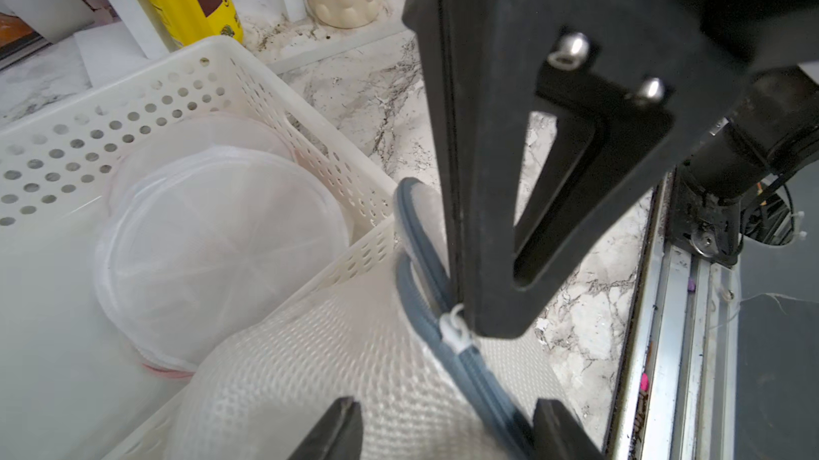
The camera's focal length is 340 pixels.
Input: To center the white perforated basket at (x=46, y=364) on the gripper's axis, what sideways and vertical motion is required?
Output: 11.4 inches left and 4.3 inches down
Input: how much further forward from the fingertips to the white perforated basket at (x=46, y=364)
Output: about 4.5 inches
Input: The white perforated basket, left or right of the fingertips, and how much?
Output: 11.4 inches left
